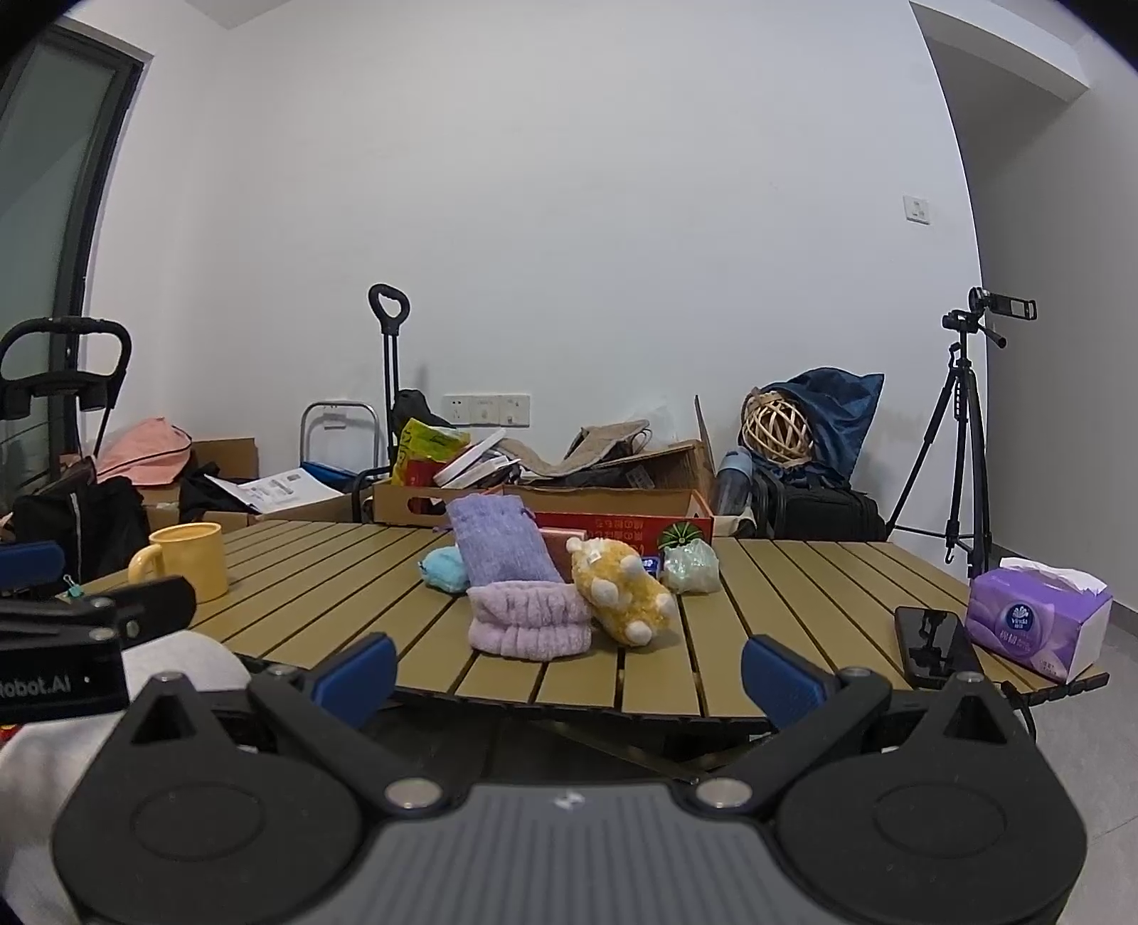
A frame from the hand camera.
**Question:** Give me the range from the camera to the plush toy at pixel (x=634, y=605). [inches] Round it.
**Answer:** 17 in

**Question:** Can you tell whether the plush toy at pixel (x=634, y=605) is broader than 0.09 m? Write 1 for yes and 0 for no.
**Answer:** 0

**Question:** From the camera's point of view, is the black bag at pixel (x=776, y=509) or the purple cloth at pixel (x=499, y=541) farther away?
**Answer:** the black bag

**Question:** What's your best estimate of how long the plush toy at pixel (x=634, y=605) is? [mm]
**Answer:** 102 mm

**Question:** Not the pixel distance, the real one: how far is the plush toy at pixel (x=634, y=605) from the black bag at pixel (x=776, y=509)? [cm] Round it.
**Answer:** 51 cm

